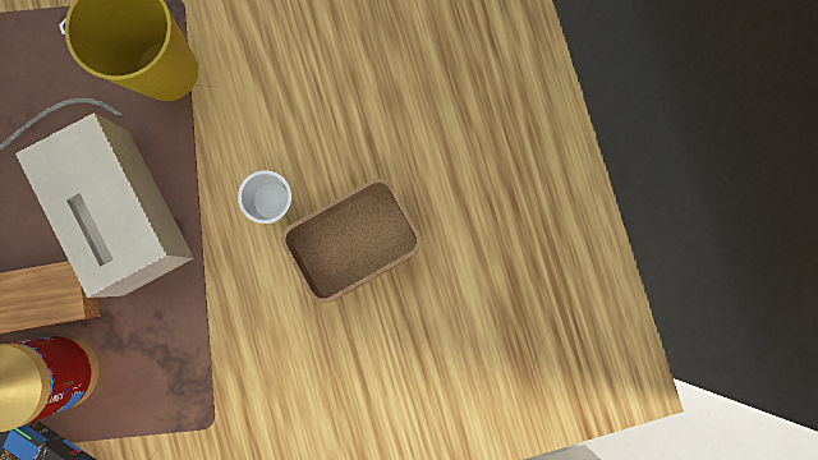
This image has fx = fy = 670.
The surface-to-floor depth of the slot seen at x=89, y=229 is 0.01 m.
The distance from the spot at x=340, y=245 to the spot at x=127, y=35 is 0.27 m.
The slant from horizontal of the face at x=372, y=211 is 0°.
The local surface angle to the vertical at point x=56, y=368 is 0°.
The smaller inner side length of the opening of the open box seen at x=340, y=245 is 0.07 m.
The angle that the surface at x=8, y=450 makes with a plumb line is 70°.
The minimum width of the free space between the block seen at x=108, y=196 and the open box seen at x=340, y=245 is 0.09 m.
